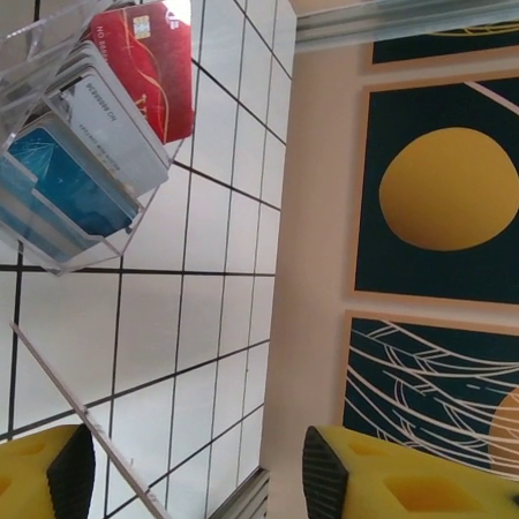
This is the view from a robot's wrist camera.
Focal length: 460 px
For the red credit card, what's the left/right correction for the gripper?
Should be 1.1 inches to the left.
How far off is the red credit card from whoever took this picture?
It's roughly 9.4 inches from the lens.
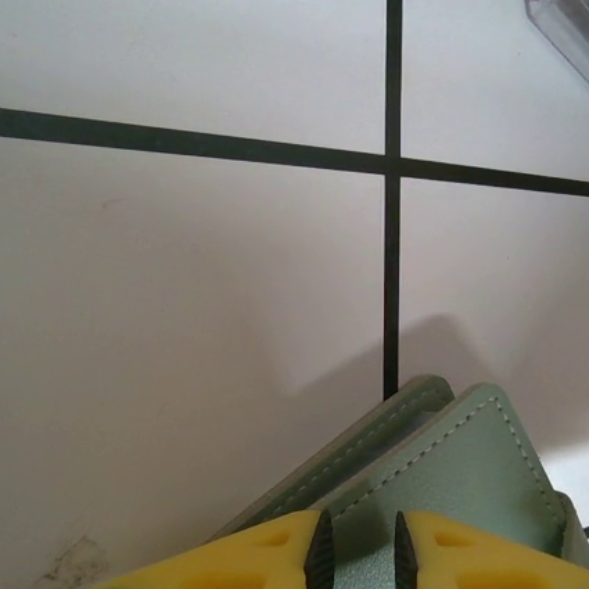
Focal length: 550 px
For the wallet, what's the left/right correction for the gripper?
Should be 0.6 inches to the right.
How far off is the wallet from whoever took this picture?
It's roughly 4.0 inches from the lens.
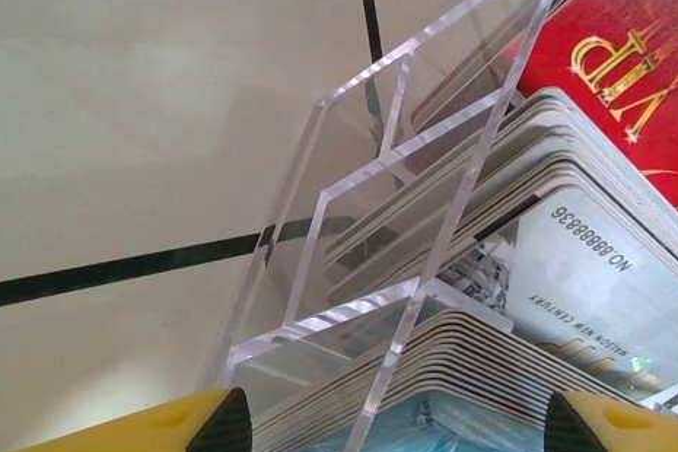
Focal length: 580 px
For the red VIP card located at (633, 47), what's the left/right correction for the gripper?
Should be 1.6 inches to the right.
How far off is the red VIP card located at (633, 47) from whoever took this picture?
It's roughly 4.0 inches from the lens.
